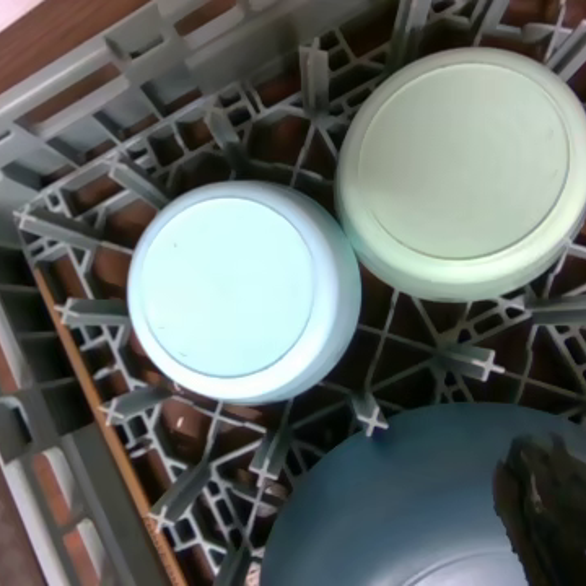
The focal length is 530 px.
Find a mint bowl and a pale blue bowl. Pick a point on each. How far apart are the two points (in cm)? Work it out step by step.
Mint bowl: pixel (464, 171), depth ≈ 21.6 cm
Pale blue bowl: pixel (240, 292), depth ≈ 23.2 cm
Gap across the image ≈ 10.4 cm
Depth gap = 23.2 − 21.6 = 1.6 cm
Distance = √(gap across the image² + depth gap²) = √(10.4² + 1.6²) = 10.5 cm
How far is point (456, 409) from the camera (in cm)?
23.7
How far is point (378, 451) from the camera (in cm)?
22.8
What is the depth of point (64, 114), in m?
0.289
